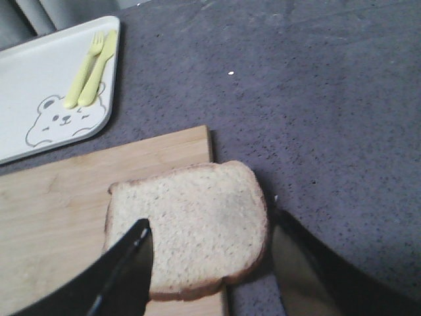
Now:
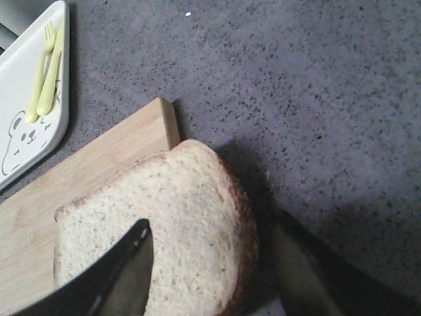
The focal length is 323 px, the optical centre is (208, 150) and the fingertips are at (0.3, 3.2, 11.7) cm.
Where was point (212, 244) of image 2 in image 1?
[245, 228]
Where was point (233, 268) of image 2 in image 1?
[258, 244]
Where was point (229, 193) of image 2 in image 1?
[261, 200]
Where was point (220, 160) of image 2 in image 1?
[257, 179]
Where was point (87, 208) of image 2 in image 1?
[142, 188]
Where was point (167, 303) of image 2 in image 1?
[207, 259]
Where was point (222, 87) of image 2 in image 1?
[251, 132]
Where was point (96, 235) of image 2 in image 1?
[149, 208]
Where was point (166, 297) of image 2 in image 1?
[206, 256]
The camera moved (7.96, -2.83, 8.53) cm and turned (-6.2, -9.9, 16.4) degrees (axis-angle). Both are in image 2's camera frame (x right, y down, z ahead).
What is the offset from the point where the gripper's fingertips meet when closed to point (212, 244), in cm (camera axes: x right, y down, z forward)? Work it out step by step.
In image 1: (245, 228)
Lens distortion: small
Corrected for the turn = (245, 228) rotated by (6.2, 9.9, -16.4) degrees = (318, 173)
Parallax in x = 318 - 212 = 106 px
Pixels from centre = 318 - 208 = 110 px
Depth = (focal length · move right - pixels from centre · move ahead) / parallax = (323 · 7.96 - 110 · 8.53) / 106 = (2571.08 - 938.3) / 106 = 1632.78 / 106 = 15.4 cm
Right of the camera = (x - centre x) · depth / focal length = (212 - 208) · 15.4 / 323 = 0.2 cm
Down from the camera = (y - centre y) · depth / focal length = (244 - 150) · 15.4 / 323 = 4.5 cm
Offset = (right, down, depth) - fingertips = (0.2, 4.5, 15.4) - (0.3, 3.2, 11.7) = (-0.1, 1.3, 3.7) cm
Is that point where the fingertips would close? no
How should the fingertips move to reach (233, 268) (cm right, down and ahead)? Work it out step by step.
In image 1: (258, 244)
Lens distortion: small
Corrected for the turn = (258, 244) rotated by (6.2, 9.9, -16.4) degrees = (335, 185)
Parallax in x = 335 - 233 = 102 px
Pixels from centre = 335 - 208 = 127 px
Depth = (focal length · move right - pixels from centre · move ahead) / parallax = (323 · 7.96 - 127 · 8.53) / 102 = (2571.08 - 1083.31) / 102 = 1487.77 / 102 = 14.6 cm
Right of the camera = (x - centre x) · depth / focal length = (233 - 208) · 14.6 / 323 = 1.1 cm
Down from the camera = (y - centre y) · depth / focal length = (268 - 150) · 14.6 / 323 = 5.3 cm
Offset = (right, down, depth) - fingertips = (1.1, 5.3, 14.6) - (0.3, 3.2, 11.7) = (0.8, 2.1, 2.9) cm
Is that point where the fingertips would close? no
